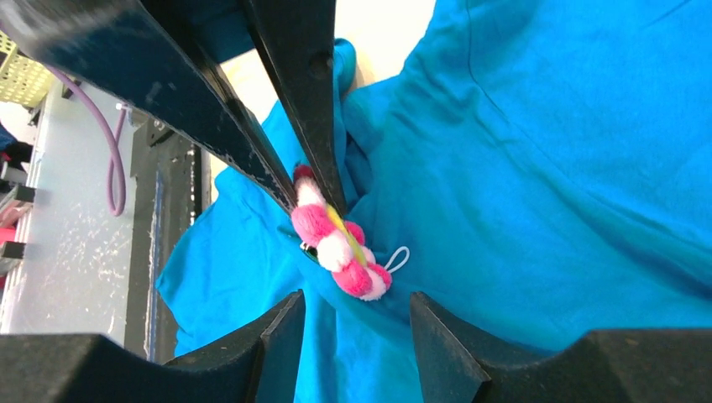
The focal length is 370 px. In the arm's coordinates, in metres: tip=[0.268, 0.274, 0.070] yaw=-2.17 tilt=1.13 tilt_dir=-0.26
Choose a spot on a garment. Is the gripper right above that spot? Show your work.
Garment: pixel (525, 159)
Where the gripper would land: (356, 296)
Offset right in the image ≈ 0.061 m
Offset up in the image ≈ 0.066 m
Image right, in the arm's axes = (cos(yaw), sin(yaw)) = (cos(-2.17), sin(-2.17)) = (-0.564, -0.826)
Image up, in the arm's axes = (-sin(yaw), cos(yaw)) = (0.826, -0.564)
Move = offset right * image right + offset up * image up = 0.061 * (-0.564, -0.826) + 0.066 * (0.826, -0.564) = (0.020, -0.088) m
Goal = tip + move = (0.268, 0.274) + (0.020, -0.088) = (0.288, 0.186) m
Distance to move = sqrt(0.020^2 + (-0.088)^2) = 0.090 m
Lined up (within 0.02 m)? 0.090 >= 0.02, so no
